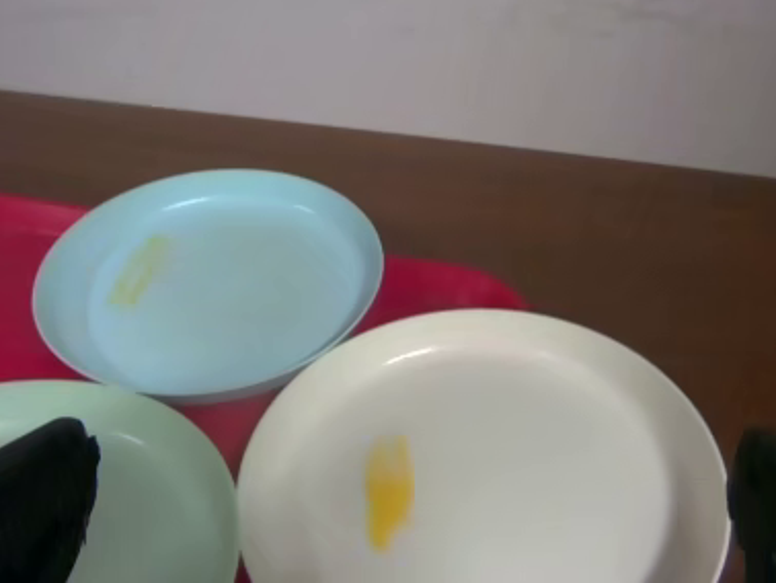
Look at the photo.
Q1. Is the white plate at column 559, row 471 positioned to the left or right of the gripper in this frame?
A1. Right.

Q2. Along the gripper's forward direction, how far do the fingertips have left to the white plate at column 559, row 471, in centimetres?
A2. About 13.4 centimetres.

